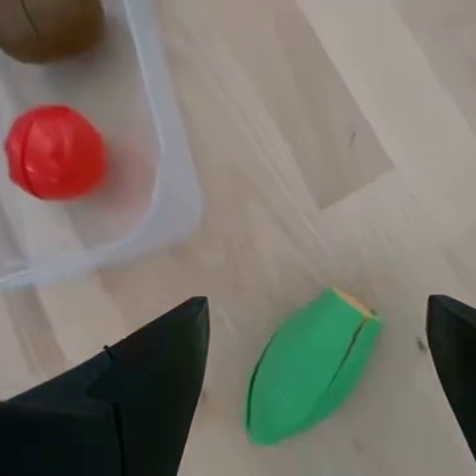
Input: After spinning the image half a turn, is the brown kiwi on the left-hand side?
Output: no
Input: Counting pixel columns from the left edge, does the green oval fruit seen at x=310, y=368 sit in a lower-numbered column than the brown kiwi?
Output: no
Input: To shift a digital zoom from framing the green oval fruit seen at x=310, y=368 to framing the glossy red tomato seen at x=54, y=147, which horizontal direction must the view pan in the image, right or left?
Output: left
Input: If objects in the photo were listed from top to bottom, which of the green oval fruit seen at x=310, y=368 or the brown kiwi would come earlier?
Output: the brown kiwi
